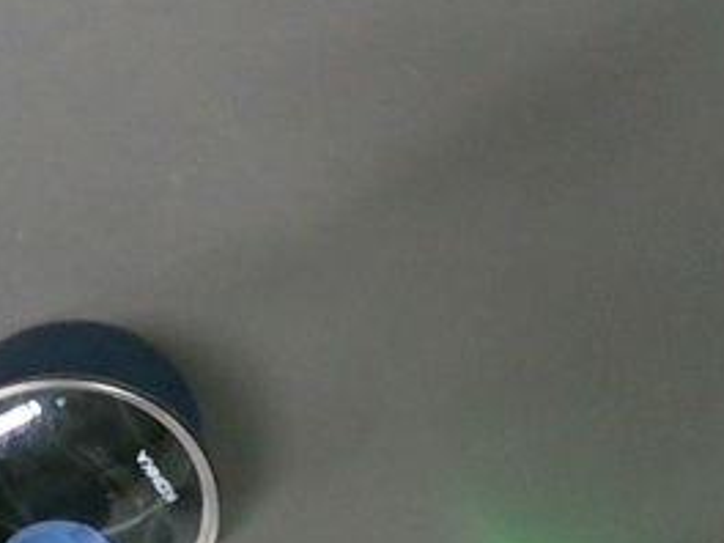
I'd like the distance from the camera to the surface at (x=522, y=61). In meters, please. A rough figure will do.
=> 0.62 m
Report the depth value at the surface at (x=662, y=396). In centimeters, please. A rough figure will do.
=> 72 cm
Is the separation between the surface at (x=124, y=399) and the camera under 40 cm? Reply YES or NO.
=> NO
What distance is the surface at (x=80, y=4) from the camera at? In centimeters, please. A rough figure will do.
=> 56 cm
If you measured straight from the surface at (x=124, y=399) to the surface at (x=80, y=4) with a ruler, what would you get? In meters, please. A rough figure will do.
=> 0.21 m
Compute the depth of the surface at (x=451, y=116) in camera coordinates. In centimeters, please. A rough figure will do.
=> 62 cm
